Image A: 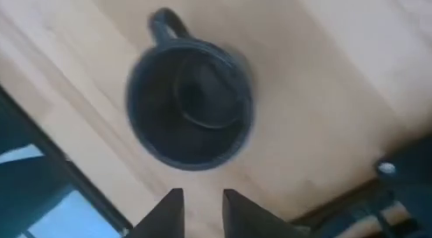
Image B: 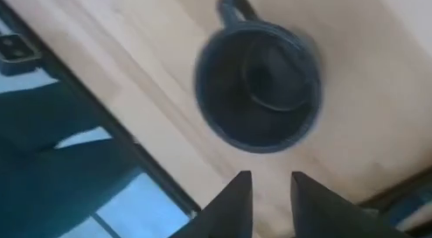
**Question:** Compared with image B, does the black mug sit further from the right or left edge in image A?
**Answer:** right

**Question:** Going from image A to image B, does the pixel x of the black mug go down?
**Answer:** no

